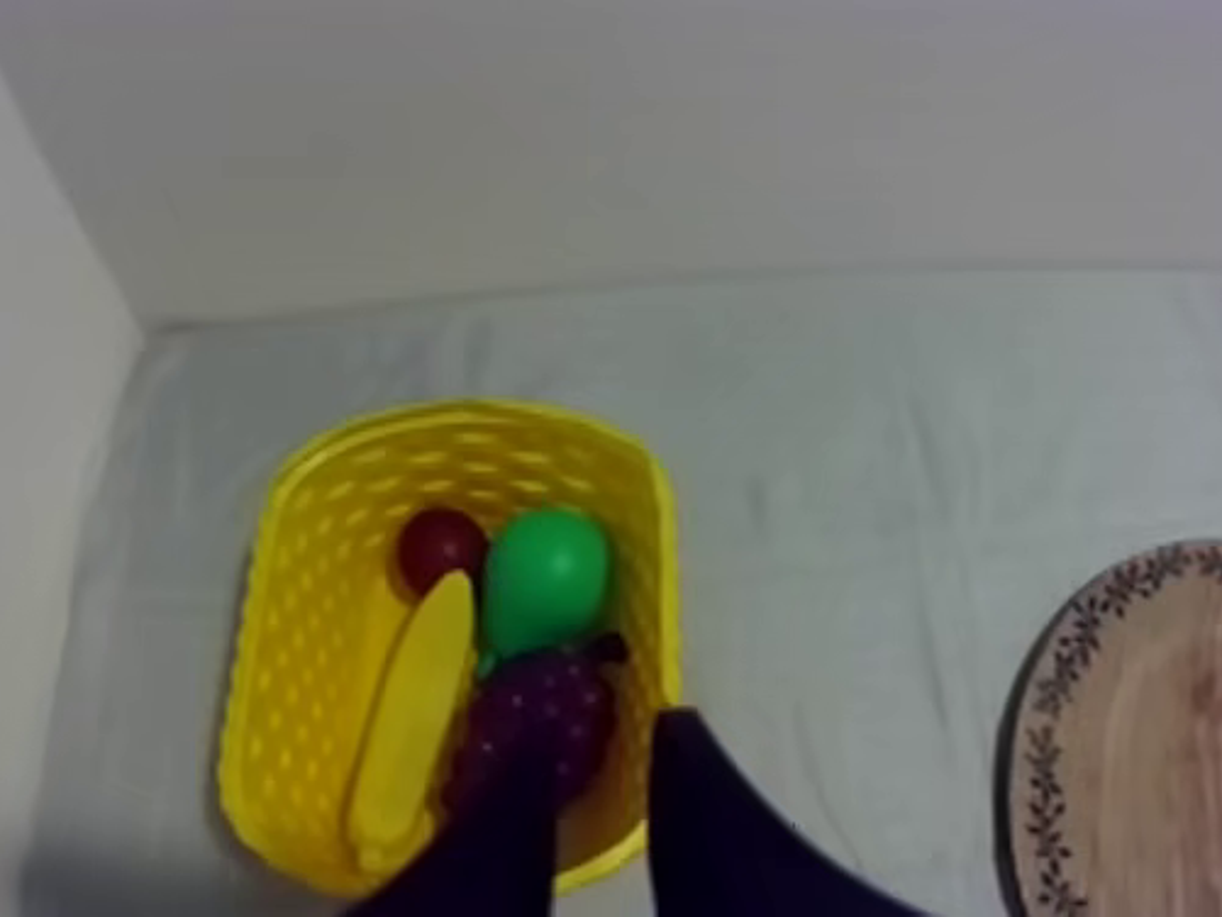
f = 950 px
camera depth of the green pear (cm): 45.1
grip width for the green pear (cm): 6.3
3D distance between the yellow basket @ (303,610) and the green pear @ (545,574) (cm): 11.7
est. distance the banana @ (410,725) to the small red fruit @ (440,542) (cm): 9.6
